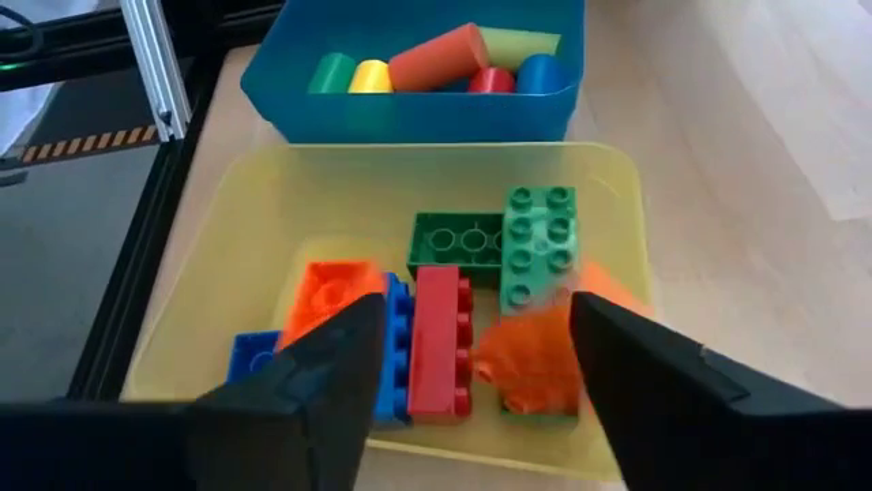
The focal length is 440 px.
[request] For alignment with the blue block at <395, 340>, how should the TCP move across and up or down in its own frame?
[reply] 2.8 cm left / 4.7 cm down
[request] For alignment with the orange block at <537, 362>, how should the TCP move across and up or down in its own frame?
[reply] 2.7 cm right / 4.4 cm down
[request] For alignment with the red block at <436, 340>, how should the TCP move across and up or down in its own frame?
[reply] 1.1 cm left / 4.4 cm down
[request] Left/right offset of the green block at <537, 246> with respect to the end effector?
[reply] 3.1 cm right
